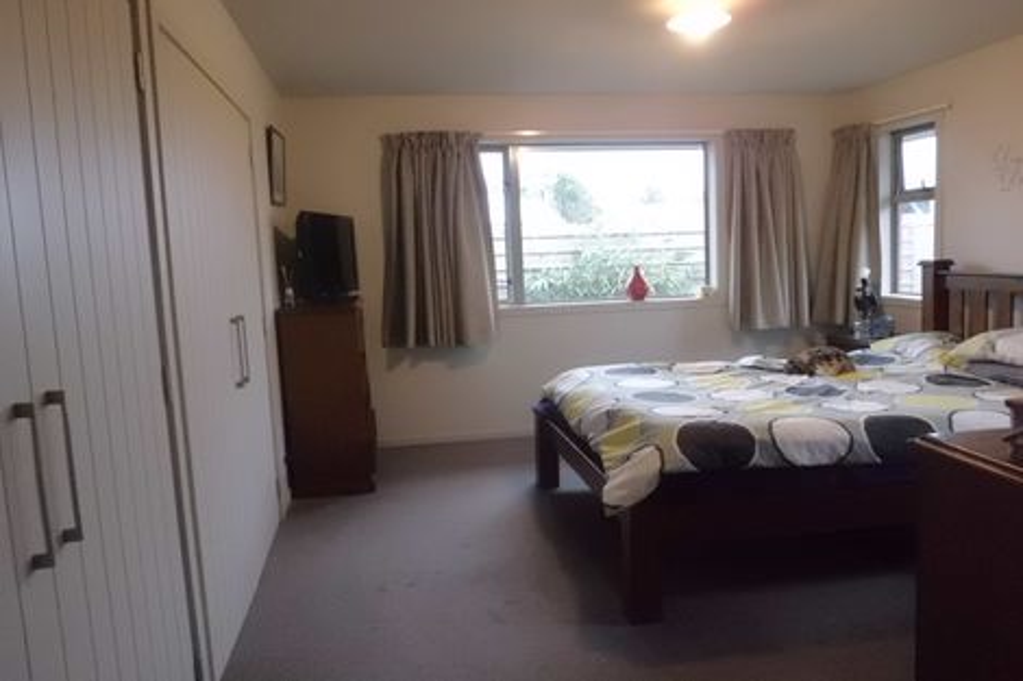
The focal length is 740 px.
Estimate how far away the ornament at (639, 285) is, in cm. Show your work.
Edge pixels: (637, 265), (637, 301)
Real size ≈ 26.1 cm
Size in pixels = 301 − 265 = 36 px
Distance from the camera = focal length × real size / size in pixels = 740 × 26.1 / 36 = 536.5 cm
